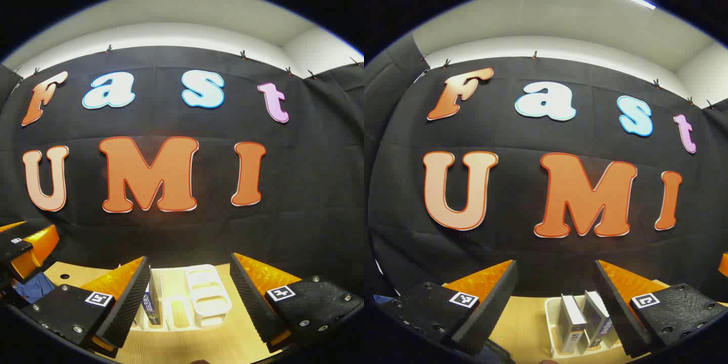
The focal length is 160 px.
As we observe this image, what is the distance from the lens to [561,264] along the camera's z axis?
53.2cm

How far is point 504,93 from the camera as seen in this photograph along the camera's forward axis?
54.7 centimetres

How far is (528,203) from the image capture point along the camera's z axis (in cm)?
50.6

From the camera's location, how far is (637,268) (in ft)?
1.76

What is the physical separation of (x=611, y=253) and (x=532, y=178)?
44.5 centimetres

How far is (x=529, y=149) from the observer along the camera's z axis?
0.52m

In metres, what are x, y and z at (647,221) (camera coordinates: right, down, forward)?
(0.400, 0.175, 0.532)

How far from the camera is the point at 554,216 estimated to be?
508 millimetres

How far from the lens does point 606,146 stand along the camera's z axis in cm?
53.7

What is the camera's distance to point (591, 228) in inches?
20.58

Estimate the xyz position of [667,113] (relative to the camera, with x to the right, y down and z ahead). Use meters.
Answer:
(0.603, -0.400, 0.568)

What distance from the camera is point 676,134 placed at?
0.56 meters

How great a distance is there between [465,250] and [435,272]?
274 mm

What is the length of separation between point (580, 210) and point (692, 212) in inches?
24.28

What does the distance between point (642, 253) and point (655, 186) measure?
13.09 inches

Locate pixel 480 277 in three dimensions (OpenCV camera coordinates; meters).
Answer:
(-0.049, 0.078, 0.091)

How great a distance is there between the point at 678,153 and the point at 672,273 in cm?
72.6

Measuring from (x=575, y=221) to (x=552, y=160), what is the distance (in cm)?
24.1
